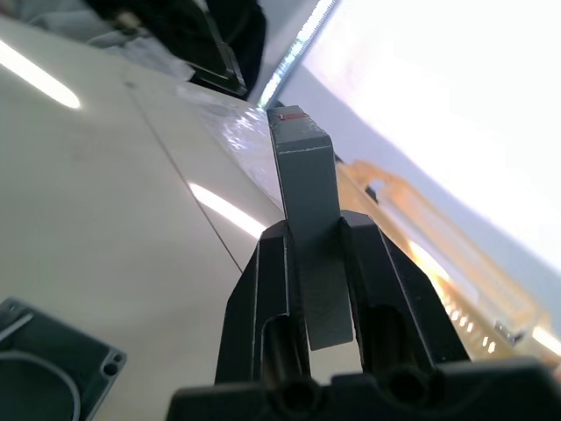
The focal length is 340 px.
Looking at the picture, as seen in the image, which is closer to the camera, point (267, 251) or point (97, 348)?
point (267, 251)

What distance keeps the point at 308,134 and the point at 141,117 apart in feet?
1.482

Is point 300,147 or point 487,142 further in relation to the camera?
point 487,142

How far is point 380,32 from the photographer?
3.306 feet

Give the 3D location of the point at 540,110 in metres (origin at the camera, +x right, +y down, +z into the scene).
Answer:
(0.606, -0.226, 0.798)

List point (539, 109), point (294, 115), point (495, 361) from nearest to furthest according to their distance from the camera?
1. point (495, 361)
2. point (294, 115)
3. point (539, 109)

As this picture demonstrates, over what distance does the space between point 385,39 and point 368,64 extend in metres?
0.080

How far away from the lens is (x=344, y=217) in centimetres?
9.4

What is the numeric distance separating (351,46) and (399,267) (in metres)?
1.128

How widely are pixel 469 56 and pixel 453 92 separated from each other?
0.095 meters

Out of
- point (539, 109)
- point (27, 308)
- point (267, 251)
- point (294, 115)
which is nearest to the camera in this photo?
point (267, 251)

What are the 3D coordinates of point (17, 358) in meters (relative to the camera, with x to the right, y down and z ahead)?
(-0.132, 0.075, 0.166)

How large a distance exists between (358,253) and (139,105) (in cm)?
51.1

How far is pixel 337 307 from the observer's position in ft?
0.328

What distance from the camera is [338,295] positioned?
0.099 m

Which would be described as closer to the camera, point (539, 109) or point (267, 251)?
point (267, 251)

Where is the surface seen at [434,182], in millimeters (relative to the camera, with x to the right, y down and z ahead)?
(409, -65, 921)

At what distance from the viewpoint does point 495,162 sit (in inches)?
33.19

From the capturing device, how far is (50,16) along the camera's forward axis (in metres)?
0.784

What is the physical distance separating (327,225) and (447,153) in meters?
0.927

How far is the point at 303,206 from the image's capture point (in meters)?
0.090

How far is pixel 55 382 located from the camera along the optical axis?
0.555ft

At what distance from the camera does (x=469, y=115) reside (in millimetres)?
877
